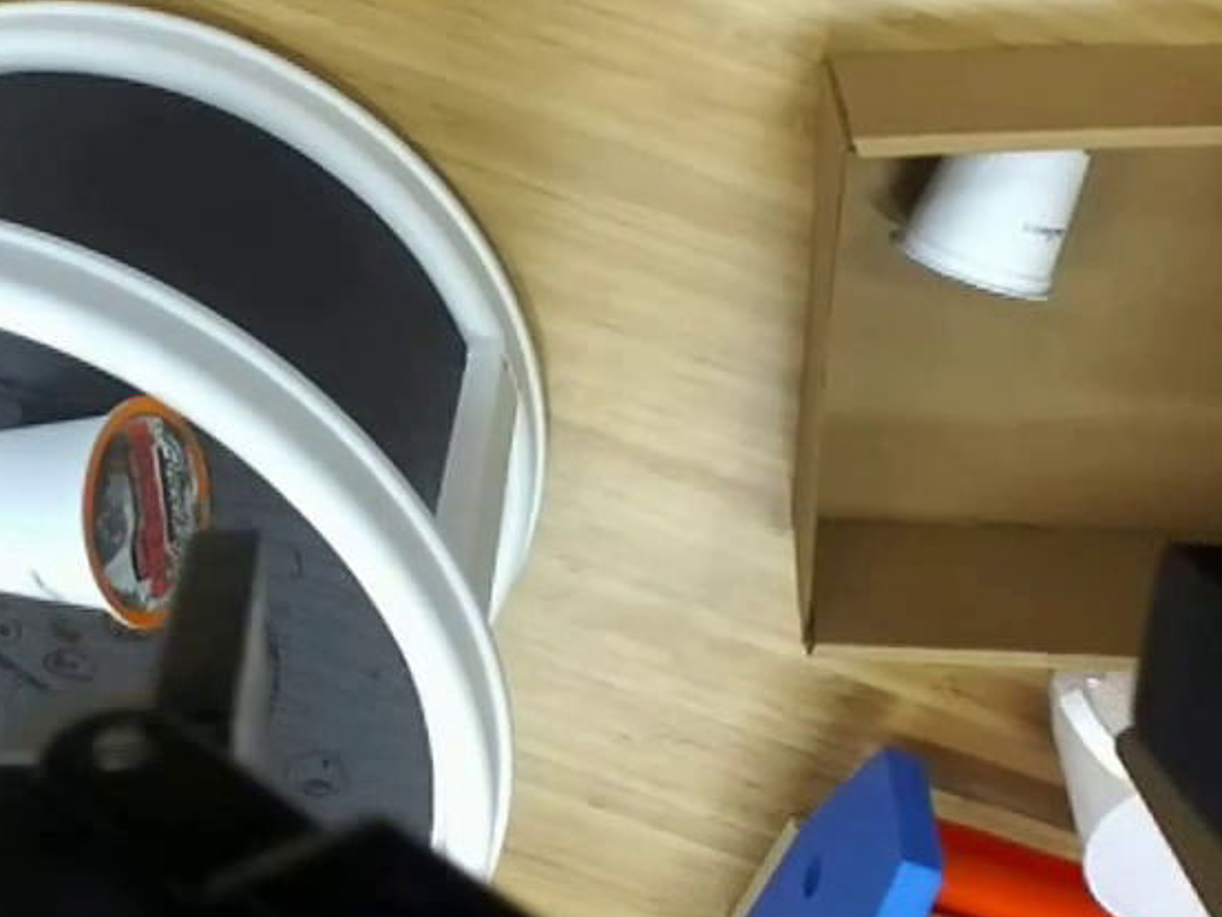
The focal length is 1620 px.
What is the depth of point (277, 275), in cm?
50.7
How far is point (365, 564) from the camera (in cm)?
36.6
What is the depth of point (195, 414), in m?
0.35
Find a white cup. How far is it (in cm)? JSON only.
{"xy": [999, 226], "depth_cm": 44.9}
